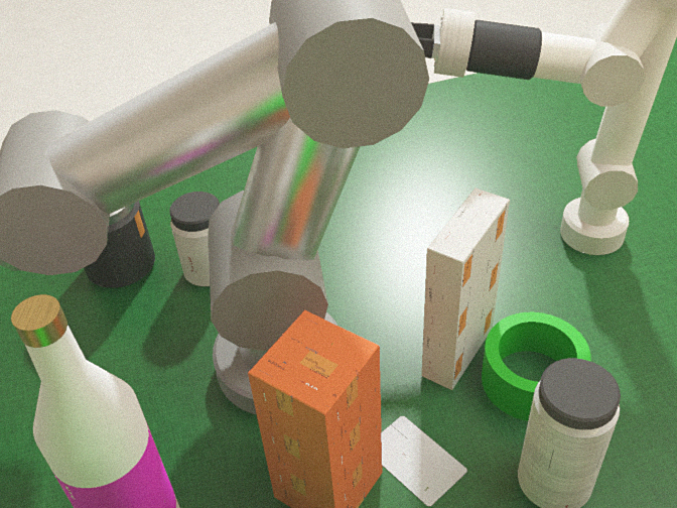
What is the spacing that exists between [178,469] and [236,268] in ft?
0.724

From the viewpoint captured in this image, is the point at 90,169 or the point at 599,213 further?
the point at 599,213

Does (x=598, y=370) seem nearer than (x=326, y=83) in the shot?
No

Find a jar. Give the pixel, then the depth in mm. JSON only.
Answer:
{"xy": [568, 432], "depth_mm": 606}

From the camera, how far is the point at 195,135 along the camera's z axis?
0.603 metres

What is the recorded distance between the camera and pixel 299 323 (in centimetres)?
61.9

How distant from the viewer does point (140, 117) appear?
2.025ft

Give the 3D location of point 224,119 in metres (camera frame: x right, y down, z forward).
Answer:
(-0.087, -0.103, 0.590)

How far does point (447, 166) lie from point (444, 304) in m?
0.386

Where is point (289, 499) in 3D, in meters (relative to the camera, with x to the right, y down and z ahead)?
(-0.044, 0.222, 0.699)

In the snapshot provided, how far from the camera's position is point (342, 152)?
0.602 metres

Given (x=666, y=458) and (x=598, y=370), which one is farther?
(x=666, y=458)

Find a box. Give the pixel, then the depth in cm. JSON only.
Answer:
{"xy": [462, 285], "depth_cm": 69.0}

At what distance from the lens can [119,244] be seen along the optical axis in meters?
0.876

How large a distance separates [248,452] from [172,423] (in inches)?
3.43

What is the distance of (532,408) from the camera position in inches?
25.16

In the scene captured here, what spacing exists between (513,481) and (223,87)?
44.0cm

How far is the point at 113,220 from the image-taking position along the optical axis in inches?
33.70

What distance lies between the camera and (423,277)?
35.87 inches
